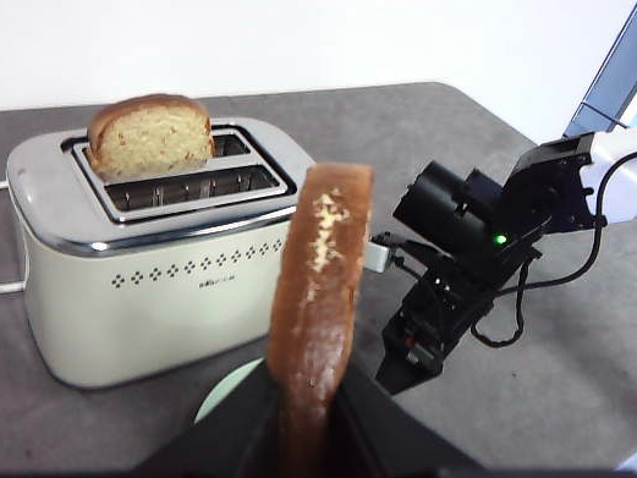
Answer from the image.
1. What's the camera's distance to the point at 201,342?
50.1 cm
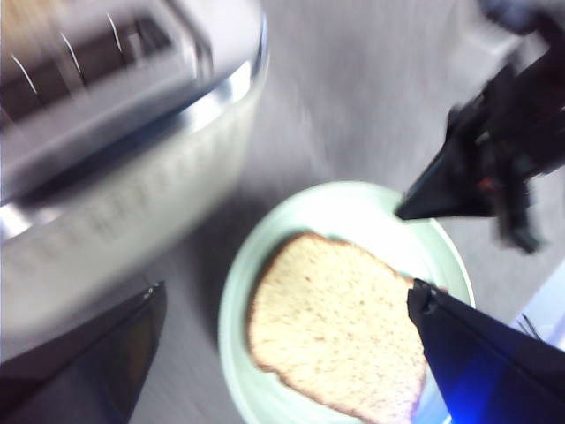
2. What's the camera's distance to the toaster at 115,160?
20.1 cm
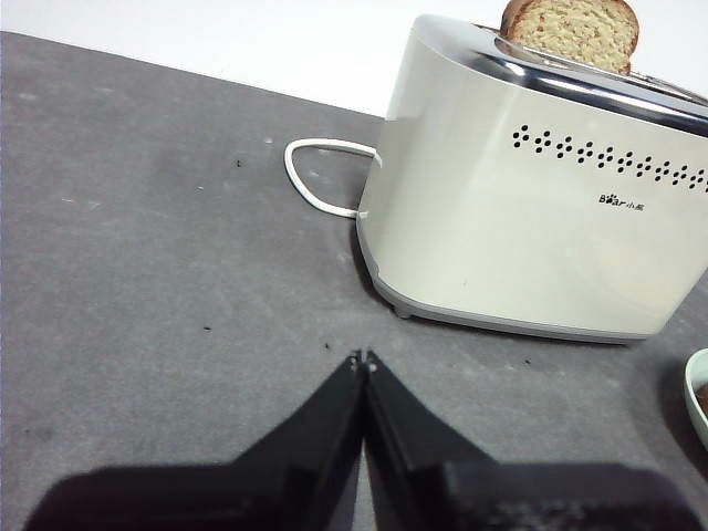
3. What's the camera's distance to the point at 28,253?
31.3 cm
